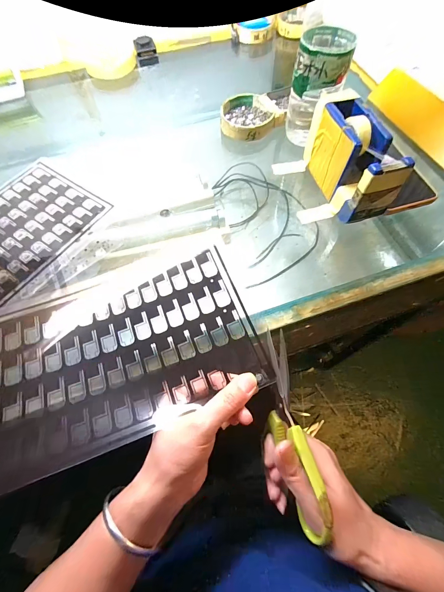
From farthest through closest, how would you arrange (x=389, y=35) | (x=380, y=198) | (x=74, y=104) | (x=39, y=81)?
1. (x=74, y=104)
2. (x=39, y=81)
3. (x=389, y=35)
4. (x=380, y=198)

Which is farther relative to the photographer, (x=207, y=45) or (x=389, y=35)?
(x=207, y=45)

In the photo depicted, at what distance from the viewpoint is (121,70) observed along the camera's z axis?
1.723ft

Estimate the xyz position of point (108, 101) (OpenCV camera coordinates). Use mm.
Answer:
(-262, -448, 623)

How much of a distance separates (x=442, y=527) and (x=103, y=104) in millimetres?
1432

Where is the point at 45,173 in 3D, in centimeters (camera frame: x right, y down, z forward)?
(-25.1, -17.5, 38.5)

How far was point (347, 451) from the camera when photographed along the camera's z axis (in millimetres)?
903

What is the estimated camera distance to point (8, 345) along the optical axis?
0.251 m

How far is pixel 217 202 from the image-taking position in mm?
584

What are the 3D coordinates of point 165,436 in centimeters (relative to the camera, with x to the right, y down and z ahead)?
(-4.5, 11.1, 21.3)

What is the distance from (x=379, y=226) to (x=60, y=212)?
0.558 metres

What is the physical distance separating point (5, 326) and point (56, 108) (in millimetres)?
562

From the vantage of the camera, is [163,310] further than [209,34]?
No

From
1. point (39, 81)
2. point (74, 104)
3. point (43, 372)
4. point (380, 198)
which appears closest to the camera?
point (43, 372)

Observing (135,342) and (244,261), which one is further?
(244,261)

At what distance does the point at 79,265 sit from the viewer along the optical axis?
0.313 m

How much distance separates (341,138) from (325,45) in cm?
15.1

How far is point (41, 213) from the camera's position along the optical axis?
35.0cm

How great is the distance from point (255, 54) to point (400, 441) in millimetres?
1177

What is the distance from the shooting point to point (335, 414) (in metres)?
0.940

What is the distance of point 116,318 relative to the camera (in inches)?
10.58

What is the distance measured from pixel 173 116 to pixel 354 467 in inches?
46.31

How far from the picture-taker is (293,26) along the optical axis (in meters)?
0.555
